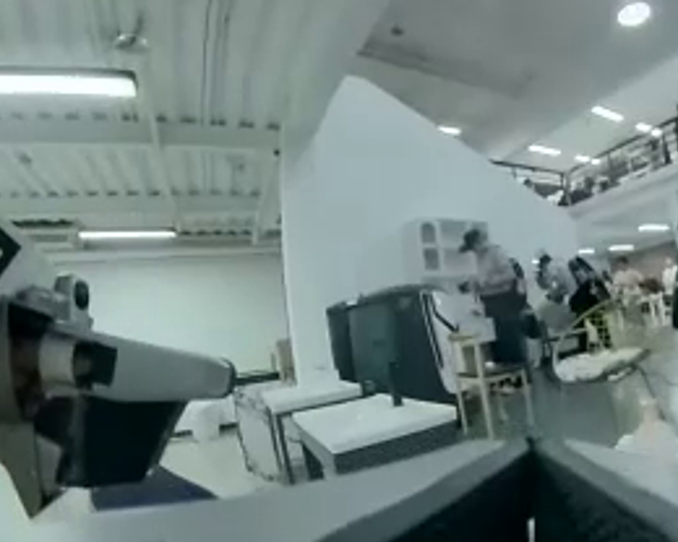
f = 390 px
**Question:** How much farther from the camera is point 546,11 than point 366,441?
**Answer:** About 366 cm.

**Question:** Is point 621,413 nearer to the point the photo was taken from than point 582,71?
**Answer:** Yep.

**Question:** what depth is point 358,115 at
**Answer:** It's 408 cm away.

**Question:** how far away is point 366,441 from point 533,56
**Answer:** Estimated: 712 cm.

**Question:** In this image, which is closer: point 324,282 or point 533,56?
**Answer:** That's point 324,282.

**Question:** What is the true 3D distance from point 621,413 to point 546,11?
**Answer:** That's roughly 603 cm.

**Question:** How far are point 582,71 and point 358,115 from each other?
**Answer:** They're about 492 cm apart.

